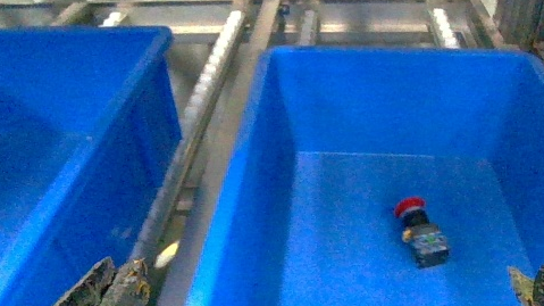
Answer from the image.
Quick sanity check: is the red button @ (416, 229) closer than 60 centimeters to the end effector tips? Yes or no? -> Yes
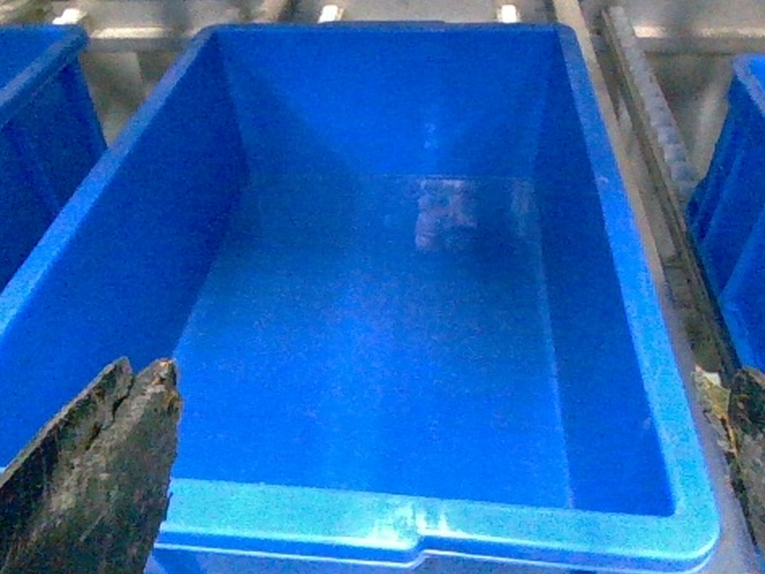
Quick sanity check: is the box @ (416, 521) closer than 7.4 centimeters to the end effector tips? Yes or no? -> No
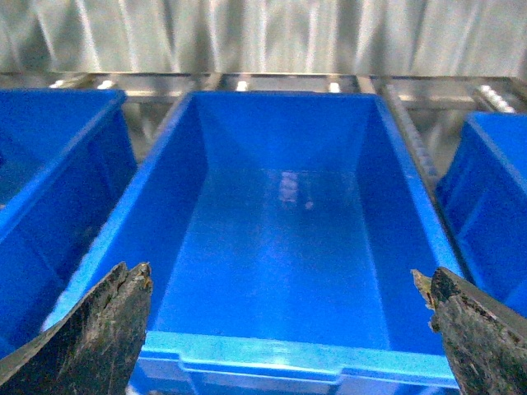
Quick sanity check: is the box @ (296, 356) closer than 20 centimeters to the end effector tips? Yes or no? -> Yes
